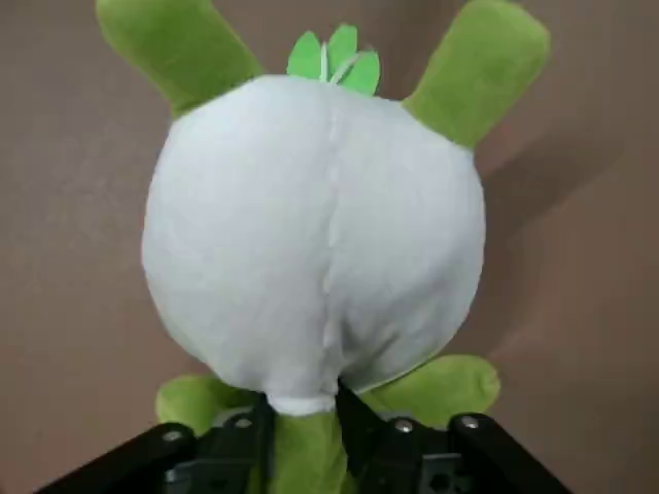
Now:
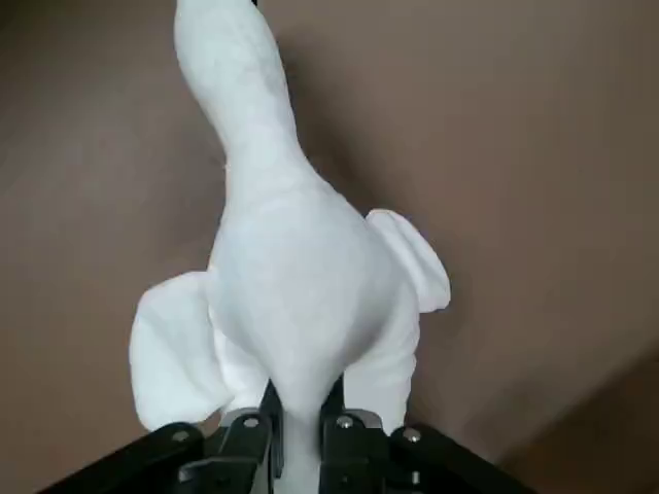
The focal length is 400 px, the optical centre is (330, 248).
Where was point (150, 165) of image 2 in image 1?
out of view
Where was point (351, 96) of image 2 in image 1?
out of view
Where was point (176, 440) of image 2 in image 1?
on the gripper
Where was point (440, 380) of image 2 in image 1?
out of view
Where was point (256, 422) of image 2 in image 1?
on the gripper
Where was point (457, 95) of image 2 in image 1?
[101, 263]
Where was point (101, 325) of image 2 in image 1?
out of view
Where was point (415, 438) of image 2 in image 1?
on the gripper
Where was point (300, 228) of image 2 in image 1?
out of view
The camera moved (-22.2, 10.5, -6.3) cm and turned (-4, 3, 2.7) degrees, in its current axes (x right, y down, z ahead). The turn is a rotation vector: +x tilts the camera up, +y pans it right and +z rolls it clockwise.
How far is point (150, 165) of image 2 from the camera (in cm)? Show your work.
Same point in image 1: out of view, so can't triangulate
Depth ~ 27.5 cm
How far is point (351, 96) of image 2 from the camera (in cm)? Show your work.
Same point in image 1: out of view, so can't triangulate
Depth ~ 27.2 cm
